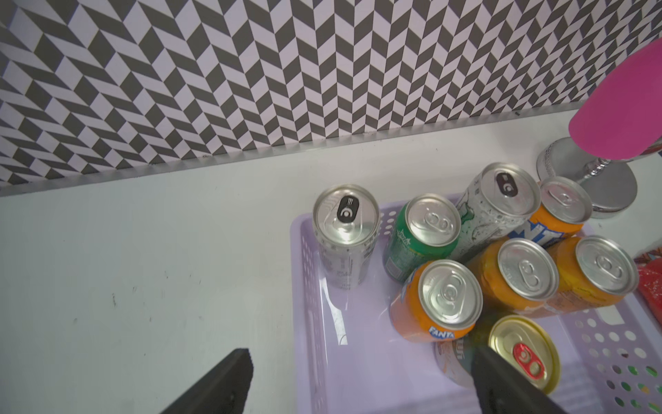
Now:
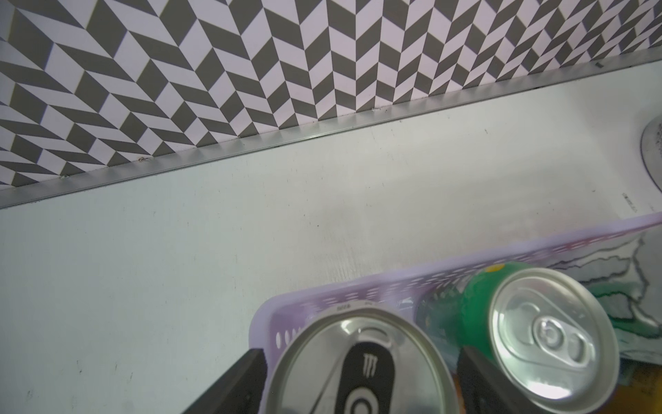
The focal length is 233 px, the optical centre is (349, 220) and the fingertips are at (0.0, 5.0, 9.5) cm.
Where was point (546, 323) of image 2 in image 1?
[431, 214]
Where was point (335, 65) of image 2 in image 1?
[339, 104]
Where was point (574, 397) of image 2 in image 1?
[440, 242]
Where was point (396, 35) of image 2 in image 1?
[377, 89]
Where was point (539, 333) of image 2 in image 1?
[427, 218]
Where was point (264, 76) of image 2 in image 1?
[295, 107]
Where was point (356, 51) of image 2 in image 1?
[353, 96]
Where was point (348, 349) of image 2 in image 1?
[342, 197]
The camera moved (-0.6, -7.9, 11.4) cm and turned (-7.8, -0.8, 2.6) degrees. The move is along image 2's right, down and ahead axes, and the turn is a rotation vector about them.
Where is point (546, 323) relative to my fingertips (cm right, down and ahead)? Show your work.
Match in image 1: (431, 214)
Lens distortion: small
With the camera's turn undone = (431, 214) rotated by (7.8, 0.8, -2.6) degrees = (435, 178)
Shift in y = 178 - 323 = -145 px
Pixels from centre = 178 - 220 = -42 px
Depth = (focal length * move down - pixels from centre * move ahead) / shift = (233 * (-7.9) - (-42) * 11.4) / (-145) = (-1840.7 - (-478.8)) / (-145) = -1361.9 / (-145) = 9.4 cm
Right of the camera ≈ 7.9 cm
Down from the camera ≈ 3.8 cm
Offset = (right, down, depth) - fingertips = (7.9, 3.8, 9.4) - (0.0, 5.0, 9.5) = (7.9, -1.2, -0.1) cm
Between the fingers? no
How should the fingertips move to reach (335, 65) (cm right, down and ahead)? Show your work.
Match in image 1: (339, 104)
Lens distortion: small
With the camera's turn undone = (339, 104) rotated by (7.8, 0.8, -2.6) degrees = (335, 62)
Shift in y = 62 - 65 = -3 px, too small to triangulate
Estimated depth ≈ 23.5 cm
Right of the camera ≈ -1.4 cm
Down from the camera ≈ -14.8 cm
Offset = (right, down, depth) - fingertips = (-1.4, -14.8, 23.5) - (0.0, 5.0, 9.5) = (-1.4, -19.8, 14.0) cm
Between the fingers? no
